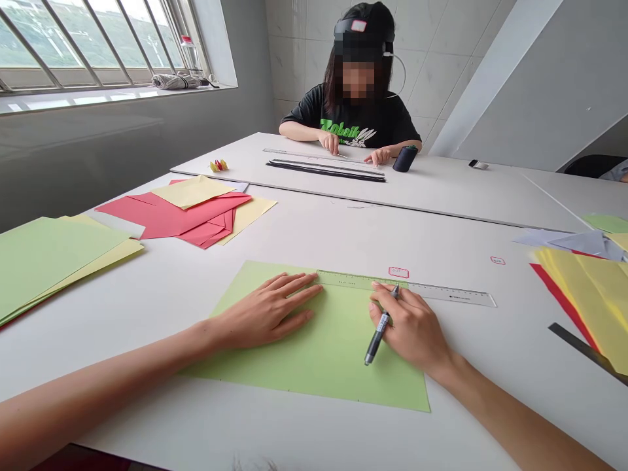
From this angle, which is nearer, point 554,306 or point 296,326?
point 296,326

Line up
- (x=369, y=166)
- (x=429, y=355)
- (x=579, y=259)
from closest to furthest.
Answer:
(x=429, y=355)
(x=579, y=259)
(x=369, y=166)

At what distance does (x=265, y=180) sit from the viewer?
610mm

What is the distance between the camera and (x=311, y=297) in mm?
311

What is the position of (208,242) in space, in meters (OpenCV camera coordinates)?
(-0.204, 0.019, 0.418)

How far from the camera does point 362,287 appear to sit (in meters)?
0.348

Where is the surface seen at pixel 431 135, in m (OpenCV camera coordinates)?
(0.898, -1.005, 1.511)

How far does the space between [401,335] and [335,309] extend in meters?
0.100

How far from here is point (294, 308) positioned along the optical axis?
28.7 cm

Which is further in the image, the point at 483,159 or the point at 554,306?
the point at 483,159

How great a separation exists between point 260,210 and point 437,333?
1.506 ft

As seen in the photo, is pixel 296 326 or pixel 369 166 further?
pixel 369 166

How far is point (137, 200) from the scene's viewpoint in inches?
20.48

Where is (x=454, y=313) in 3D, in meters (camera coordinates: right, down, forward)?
(0.226, 0.166, 0.318)

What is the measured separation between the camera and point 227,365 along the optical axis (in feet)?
0.849

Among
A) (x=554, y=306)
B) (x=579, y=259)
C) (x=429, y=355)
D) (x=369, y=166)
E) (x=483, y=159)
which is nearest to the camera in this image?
(x=429, y=355)

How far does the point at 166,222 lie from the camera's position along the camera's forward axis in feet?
1.514

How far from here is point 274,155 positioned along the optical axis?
0.770 m

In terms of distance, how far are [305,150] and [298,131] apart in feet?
0.533

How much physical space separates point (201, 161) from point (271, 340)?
71.9cm

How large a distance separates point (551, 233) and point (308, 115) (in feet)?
3.280

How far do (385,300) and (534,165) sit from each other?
3.772ft

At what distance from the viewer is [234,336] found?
0.819ft
